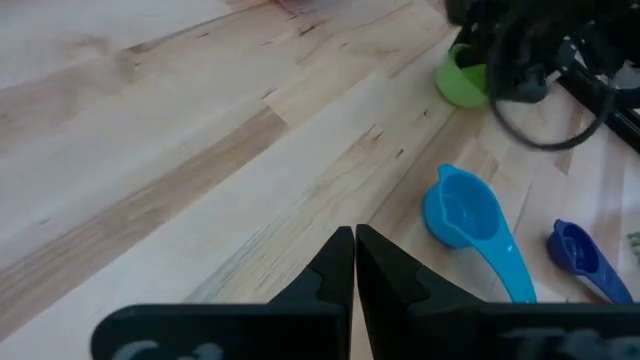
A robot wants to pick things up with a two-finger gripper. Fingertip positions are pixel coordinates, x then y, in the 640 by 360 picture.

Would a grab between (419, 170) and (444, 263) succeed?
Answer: Yes

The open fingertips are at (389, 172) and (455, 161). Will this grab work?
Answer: No

